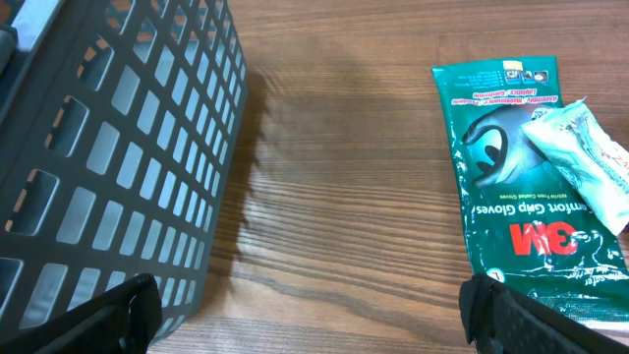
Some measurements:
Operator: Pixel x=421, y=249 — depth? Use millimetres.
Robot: About 331 millimetres
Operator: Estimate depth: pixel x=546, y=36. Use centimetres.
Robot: About 40.1 centimetres
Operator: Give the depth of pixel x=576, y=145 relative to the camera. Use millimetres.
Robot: About 301 millimetres
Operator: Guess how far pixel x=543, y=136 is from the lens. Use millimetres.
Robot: About 314 millimetres
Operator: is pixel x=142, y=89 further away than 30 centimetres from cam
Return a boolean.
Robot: False
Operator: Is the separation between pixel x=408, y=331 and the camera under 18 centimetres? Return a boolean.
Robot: False
